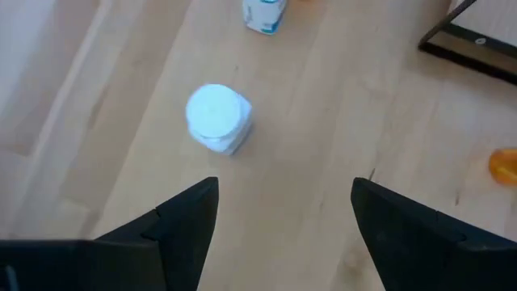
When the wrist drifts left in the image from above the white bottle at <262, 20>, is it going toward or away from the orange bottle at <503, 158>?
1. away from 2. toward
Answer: 1. away from
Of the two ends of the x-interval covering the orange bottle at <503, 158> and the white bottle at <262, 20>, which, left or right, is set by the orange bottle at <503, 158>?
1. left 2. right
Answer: 2. right
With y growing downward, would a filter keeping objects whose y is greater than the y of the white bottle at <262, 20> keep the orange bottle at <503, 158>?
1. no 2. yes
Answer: 2. yes
